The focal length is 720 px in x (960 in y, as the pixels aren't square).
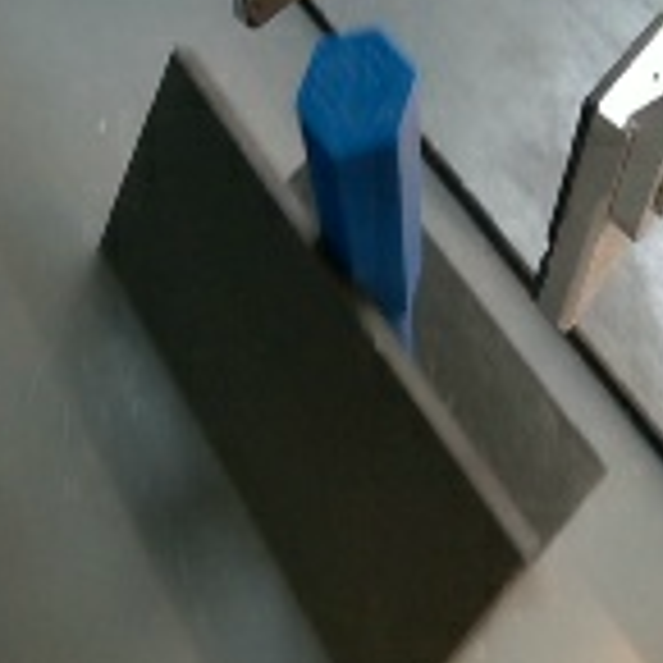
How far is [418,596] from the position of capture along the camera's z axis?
0.145 m

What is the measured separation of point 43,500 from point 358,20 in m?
0.338

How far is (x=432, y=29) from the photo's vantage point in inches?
16.51

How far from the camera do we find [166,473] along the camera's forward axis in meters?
0.163

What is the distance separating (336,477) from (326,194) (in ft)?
0.152

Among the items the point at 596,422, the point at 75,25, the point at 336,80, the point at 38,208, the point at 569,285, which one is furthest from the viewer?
the point at 596,422

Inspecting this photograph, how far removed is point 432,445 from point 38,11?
0.639 feet

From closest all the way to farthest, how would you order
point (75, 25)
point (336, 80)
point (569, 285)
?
1. point (336, 80)
2. point (569, 285)
3. point (75, 25)

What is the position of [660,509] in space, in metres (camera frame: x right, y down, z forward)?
(0.140, 0.057, 0.302)

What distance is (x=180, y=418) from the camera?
6.93 inches

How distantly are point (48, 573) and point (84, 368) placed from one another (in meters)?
0.043

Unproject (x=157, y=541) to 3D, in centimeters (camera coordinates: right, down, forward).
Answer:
(-3.6, 3.2, 15.2)

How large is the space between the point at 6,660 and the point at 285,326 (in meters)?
0.070

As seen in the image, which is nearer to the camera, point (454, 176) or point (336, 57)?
point (336, 57)

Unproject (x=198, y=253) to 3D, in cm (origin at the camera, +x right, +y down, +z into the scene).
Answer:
(-3.2, -1.4, 17.3)

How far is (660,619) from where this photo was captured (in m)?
0.249

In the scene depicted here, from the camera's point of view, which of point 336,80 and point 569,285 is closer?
point 336,80

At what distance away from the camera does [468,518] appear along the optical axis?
0.136 m

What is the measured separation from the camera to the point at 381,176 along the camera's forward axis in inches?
5.10

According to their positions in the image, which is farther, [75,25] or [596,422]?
[596,422]

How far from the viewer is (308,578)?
16.1 centimetres

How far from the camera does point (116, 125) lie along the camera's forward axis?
9.32 inches

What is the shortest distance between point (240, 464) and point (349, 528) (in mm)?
32
